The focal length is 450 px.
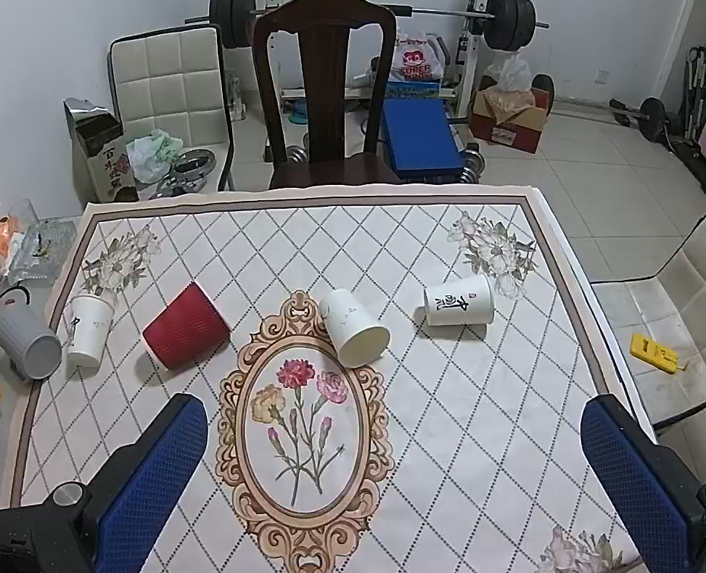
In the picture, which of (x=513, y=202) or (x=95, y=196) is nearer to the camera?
(x=513, y=202)

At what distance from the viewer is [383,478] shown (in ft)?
1.621

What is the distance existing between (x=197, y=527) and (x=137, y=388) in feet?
0.697

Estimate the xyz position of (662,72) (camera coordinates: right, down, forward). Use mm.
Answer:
(2077, -1460, 2250)

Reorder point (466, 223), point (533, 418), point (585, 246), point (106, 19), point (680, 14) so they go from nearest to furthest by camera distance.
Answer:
1. point (533, 418)
2. point (466, 223)
3. point (106, 19)
4. point (585, 246)
5. point (680, 14)

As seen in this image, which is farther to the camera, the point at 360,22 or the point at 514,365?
the point at 360,22

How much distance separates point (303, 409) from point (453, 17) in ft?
7.515

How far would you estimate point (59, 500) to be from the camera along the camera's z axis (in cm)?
6.7

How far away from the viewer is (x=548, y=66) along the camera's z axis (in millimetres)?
2310

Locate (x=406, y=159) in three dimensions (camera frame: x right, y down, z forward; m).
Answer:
(0.207, -0.497, 1.702)

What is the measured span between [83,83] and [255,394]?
1.166 m

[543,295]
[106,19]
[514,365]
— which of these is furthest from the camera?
[106,19]

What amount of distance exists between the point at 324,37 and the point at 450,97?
124.8 centimetres

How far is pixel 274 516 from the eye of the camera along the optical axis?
1.519 ft

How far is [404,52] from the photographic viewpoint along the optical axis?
1.933m

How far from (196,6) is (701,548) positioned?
2.541 metres

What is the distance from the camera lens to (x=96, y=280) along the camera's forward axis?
0.678 m

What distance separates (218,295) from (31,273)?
39.9cm

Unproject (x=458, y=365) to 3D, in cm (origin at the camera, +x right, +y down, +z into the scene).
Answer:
(14.2, 10.8, 59.0)

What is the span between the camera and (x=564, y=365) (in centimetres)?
58.6

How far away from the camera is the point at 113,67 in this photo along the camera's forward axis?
123.0 cm

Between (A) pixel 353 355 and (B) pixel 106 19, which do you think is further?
(B) pixel 106 19

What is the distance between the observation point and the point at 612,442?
8.9cm
